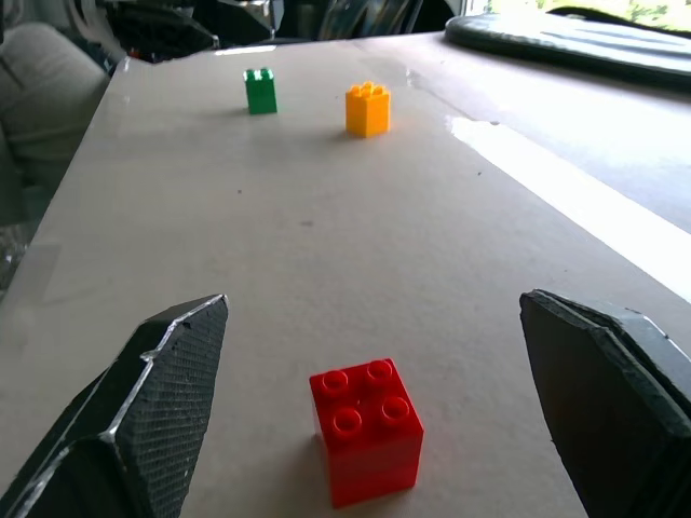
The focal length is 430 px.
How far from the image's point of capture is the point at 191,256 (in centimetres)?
25.6

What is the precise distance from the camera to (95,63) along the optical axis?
0.805 meters

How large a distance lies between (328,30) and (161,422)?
1120 mm

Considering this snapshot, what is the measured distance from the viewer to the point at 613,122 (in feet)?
1.373

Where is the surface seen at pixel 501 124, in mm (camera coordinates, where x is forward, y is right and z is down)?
(416, 159, -133)

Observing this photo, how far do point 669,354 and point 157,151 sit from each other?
38.8 centimetres

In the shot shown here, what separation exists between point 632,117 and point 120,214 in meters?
0.482

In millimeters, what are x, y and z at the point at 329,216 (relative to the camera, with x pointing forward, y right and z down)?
(287, -6, -29)

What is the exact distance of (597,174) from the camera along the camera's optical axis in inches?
13.06

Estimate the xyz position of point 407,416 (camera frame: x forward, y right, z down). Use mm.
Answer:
(132, 21, 48)

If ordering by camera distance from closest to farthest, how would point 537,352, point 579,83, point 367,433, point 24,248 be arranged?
1. point 537,352
2. point 367,433
3. point 24,248
4. point 579,83

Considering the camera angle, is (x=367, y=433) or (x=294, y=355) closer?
(x=367, y=433)

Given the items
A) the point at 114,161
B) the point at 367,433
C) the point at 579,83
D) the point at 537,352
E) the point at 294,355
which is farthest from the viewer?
the point at 579,83

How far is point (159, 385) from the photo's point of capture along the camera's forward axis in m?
0.068

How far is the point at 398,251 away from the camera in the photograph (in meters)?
0.256

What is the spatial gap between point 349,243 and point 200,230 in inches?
3.82

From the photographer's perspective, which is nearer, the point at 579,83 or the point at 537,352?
the point at 537,352

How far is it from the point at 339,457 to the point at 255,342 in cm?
8.9

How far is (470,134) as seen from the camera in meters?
0.398

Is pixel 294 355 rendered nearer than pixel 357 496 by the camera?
No

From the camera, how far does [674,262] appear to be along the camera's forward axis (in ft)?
0.803

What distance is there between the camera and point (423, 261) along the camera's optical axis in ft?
0.815

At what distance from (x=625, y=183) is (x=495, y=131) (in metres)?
0.125
